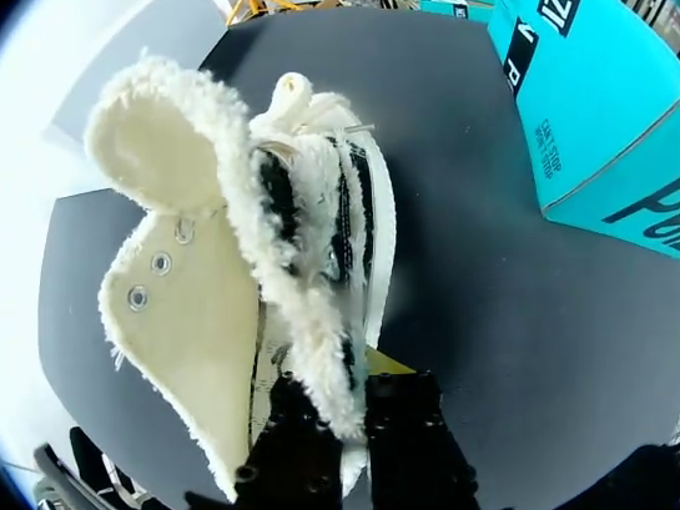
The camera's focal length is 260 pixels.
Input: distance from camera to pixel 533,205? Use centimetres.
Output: 15.8 centimetres from the camera.
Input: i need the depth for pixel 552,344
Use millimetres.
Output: Around 135 millimetres.
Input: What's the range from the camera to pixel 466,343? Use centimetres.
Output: Its depth is about 14.7 centimetres.
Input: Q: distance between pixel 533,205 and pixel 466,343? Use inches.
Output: 4.6 inches
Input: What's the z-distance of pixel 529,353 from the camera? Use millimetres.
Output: 137 millimetres from the camera.
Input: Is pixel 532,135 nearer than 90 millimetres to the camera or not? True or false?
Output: false
